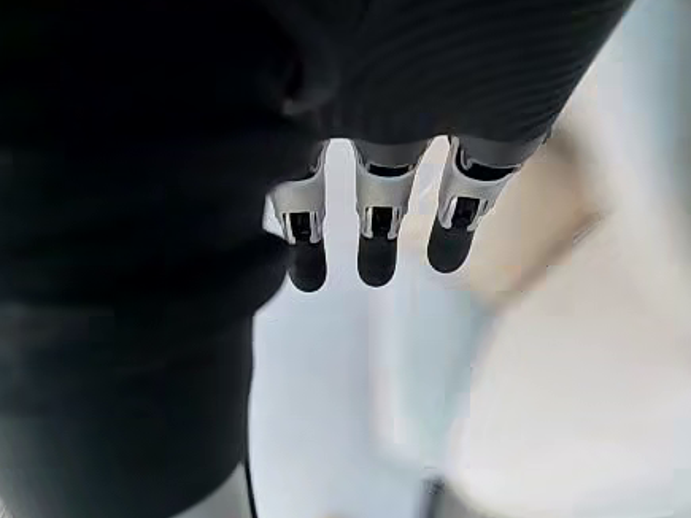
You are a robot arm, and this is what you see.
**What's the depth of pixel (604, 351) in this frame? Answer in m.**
Its depth is about 0.563 metres.

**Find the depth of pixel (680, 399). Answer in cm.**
Maybe 45.4 centimetres.

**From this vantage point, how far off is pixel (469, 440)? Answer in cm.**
Its depth is about 83.8 centimetres.

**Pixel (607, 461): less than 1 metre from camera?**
Yes

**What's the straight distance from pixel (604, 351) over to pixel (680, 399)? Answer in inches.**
About 4.5 inches apart.

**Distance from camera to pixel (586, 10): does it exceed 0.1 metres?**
No

